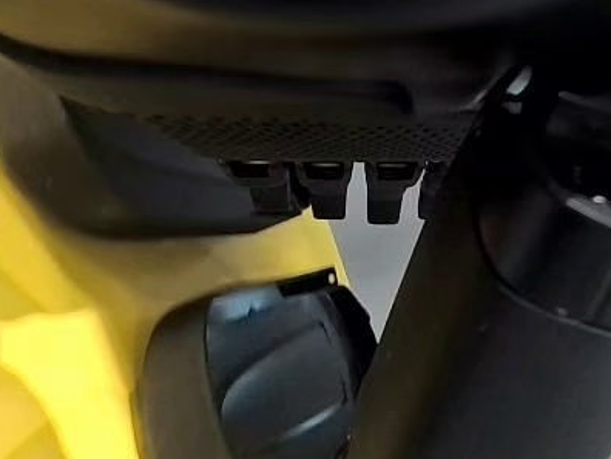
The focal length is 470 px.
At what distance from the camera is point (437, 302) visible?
0.191 feet

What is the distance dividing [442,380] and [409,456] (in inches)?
0.58

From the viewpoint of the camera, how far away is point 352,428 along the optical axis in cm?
7.8

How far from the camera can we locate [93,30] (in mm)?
56

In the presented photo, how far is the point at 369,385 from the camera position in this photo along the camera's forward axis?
0.242ft

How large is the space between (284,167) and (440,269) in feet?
0.218

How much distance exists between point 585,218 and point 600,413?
2.7 centimetres

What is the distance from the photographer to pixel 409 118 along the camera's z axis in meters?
0.062

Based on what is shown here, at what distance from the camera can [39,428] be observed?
0.169m

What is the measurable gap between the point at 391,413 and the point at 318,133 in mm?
47

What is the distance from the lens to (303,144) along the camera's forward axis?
8.6 centimetres

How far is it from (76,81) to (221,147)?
0.032m

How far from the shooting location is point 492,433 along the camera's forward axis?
0.194ft

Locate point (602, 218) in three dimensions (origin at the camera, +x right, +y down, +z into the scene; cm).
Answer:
(3.2, -0.1, 4.7)

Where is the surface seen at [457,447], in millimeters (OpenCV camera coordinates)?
(21, 31, 62)

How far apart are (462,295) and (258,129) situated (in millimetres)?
47

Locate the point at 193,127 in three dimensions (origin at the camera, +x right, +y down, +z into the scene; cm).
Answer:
(-1.8, -1.7, 8.3)

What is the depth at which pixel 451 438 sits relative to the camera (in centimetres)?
6.1
